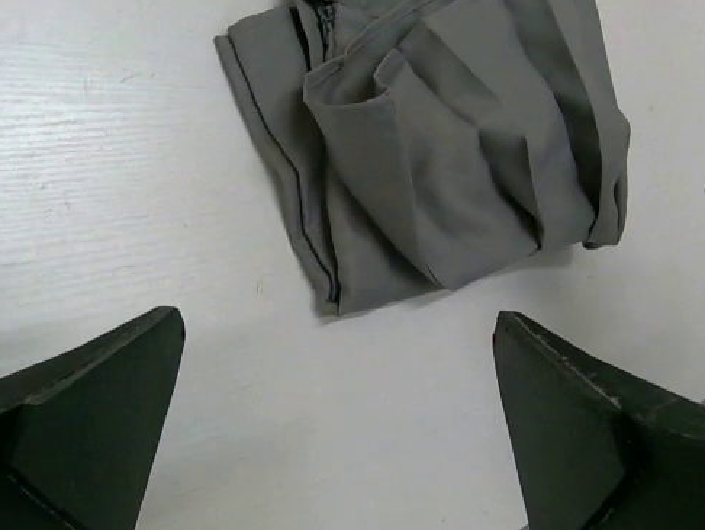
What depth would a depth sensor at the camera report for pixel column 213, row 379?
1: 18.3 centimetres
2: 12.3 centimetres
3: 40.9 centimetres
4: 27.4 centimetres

4

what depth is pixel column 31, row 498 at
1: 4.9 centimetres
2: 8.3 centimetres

2

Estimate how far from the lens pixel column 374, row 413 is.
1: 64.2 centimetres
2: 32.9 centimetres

2

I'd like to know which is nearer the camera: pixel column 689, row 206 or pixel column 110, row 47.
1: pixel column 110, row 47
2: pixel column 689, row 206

1

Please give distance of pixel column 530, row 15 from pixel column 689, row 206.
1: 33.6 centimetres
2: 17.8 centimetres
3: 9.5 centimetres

1

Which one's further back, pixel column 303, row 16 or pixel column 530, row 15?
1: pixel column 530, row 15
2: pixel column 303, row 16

1

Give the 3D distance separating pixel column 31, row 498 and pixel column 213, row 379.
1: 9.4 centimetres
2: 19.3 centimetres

2

